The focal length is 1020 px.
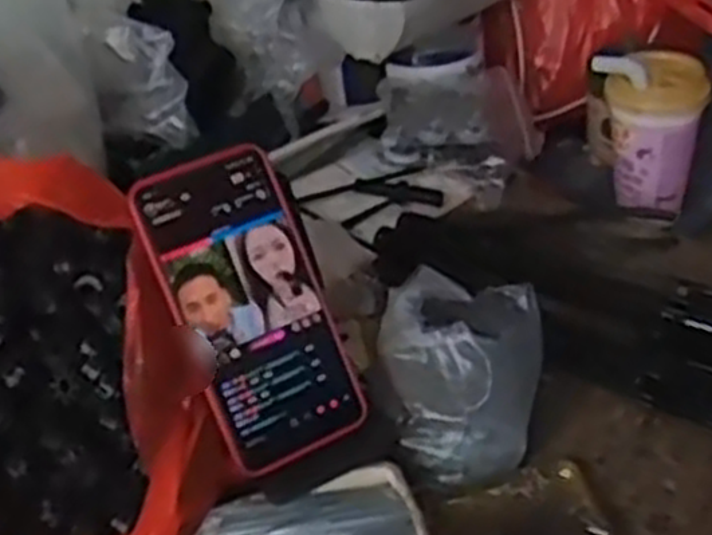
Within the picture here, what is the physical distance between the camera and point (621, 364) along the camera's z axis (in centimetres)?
64.9

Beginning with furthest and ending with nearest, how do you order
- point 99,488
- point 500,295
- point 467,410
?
point 500,295
point 467,410
point 99,488

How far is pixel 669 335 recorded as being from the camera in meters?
0.66

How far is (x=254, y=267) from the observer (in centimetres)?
54.8

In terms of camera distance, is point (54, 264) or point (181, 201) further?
point (54, 264)

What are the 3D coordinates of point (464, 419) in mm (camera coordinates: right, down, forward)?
(61, 85, 570)

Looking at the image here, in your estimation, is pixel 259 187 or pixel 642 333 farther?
pixel 642 333

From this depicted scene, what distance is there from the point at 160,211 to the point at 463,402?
0.19m

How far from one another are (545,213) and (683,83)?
0.15 meters

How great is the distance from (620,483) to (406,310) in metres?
0.16

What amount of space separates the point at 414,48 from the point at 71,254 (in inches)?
16.52

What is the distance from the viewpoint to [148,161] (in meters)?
0.81

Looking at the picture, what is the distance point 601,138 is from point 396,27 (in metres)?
0.23

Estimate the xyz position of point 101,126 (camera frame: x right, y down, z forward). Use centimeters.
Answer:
(-19.0, -10.6, 78.0)

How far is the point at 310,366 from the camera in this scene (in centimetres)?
55.2

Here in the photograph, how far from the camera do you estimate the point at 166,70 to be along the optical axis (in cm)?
77.3

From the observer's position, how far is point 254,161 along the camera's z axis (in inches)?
21.48

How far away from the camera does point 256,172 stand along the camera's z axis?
1.796ft

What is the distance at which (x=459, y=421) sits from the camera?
0.57 m

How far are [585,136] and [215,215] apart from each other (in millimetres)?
551

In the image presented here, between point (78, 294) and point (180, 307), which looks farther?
point (78, 294)

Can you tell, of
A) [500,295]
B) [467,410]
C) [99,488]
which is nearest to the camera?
[99,488]

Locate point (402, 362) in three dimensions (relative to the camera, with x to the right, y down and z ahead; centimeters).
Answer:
(2.8, 5.6, 59.8)
